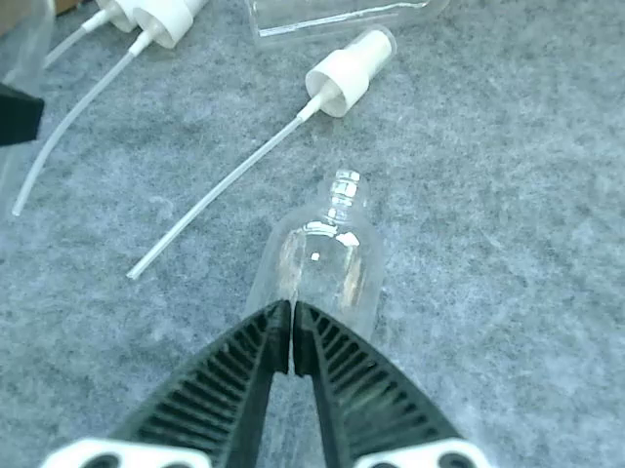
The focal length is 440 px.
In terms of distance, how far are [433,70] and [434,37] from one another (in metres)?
0.02

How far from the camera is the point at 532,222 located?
0.17 metres

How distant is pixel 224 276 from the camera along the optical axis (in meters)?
0.17

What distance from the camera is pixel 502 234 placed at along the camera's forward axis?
0.17 meters

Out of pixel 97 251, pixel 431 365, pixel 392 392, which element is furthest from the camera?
pixel 97 251

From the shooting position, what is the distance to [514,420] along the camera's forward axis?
0.479 feet

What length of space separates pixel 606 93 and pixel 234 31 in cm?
16.6

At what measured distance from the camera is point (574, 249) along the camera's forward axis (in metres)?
0.16

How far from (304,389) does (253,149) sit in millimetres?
98

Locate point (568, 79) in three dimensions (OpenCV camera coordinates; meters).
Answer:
(0.104, -0.066, 0.188)

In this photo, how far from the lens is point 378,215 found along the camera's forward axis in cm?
17.2

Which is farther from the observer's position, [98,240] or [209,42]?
[209,42]

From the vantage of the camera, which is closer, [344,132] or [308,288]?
[308,288]

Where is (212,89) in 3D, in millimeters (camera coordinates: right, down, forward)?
(-50, -65, 197)

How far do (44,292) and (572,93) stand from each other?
22.8cm

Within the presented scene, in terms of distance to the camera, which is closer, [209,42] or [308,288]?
[308,288]

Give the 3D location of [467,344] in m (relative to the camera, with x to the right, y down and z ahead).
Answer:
(0.050, 0.039, 0.155)

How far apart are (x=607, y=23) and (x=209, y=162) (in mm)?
187

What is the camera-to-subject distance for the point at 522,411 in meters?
0.15

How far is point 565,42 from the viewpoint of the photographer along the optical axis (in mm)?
194

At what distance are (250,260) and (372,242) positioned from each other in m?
0.05

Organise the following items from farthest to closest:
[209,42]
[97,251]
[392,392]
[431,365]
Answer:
[209,42]
[97,251]
[431,365]
[392,392]

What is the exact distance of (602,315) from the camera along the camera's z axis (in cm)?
15.5
